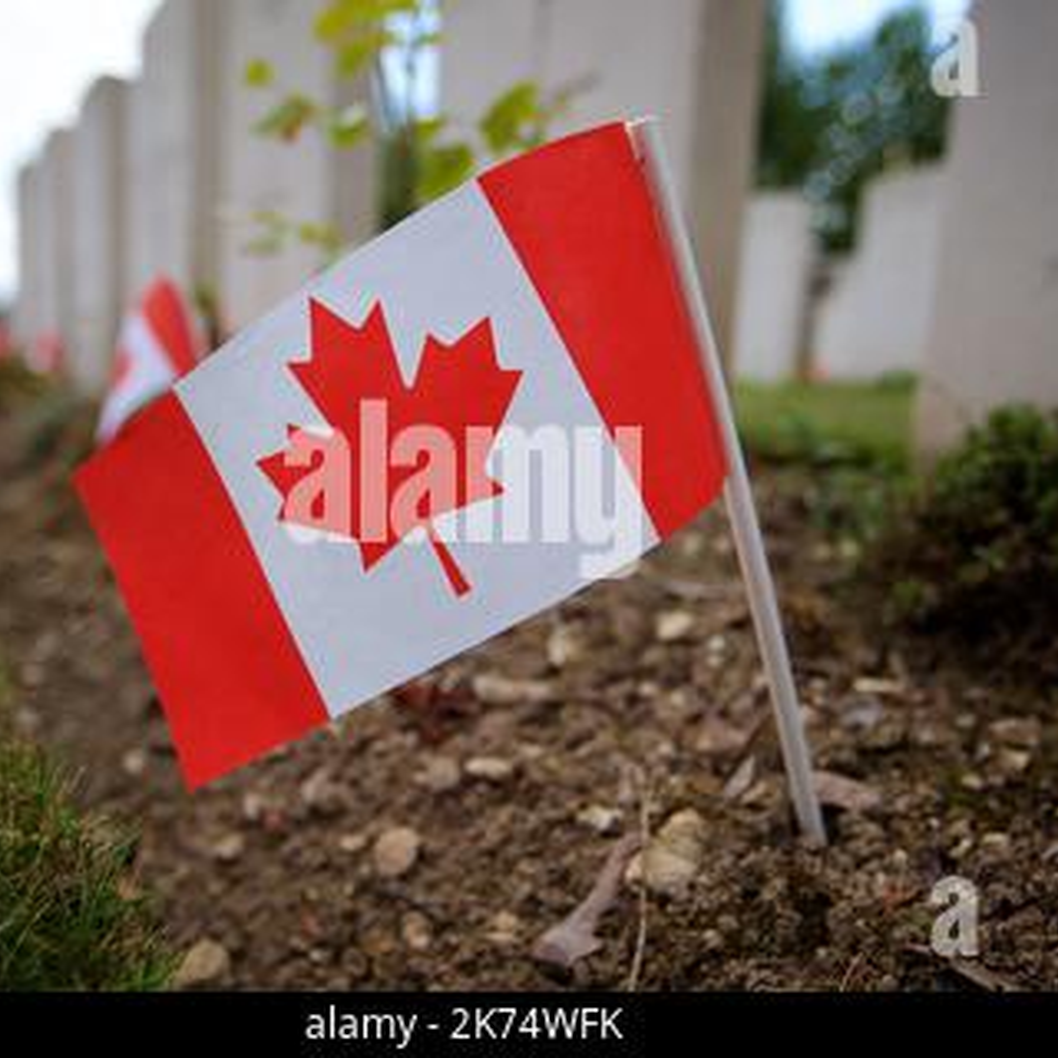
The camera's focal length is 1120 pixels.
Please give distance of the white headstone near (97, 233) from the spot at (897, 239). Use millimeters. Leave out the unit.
2091
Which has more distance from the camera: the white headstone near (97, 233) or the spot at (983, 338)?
white headstone near (97, 233)
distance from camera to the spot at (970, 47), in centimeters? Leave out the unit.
83.6
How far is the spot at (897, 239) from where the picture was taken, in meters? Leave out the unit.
3.011
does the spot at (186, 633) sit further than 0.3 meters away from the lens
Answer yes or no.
Yes
